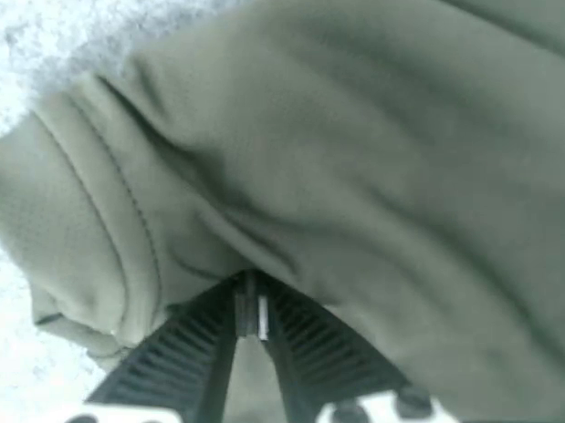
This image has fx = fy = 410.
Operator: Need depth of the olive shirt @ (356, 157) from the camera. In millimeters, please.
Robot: 135
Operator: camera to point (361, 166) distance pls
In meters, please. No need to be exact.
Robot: 0.14
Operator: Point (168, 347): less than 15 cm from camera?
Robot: Yes
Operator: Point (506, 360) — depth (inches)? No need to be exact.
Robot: 6
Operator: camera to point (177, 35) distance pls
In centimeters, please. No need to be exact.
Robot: 11
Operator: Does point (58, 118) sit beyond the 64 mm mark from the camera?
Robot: Yes
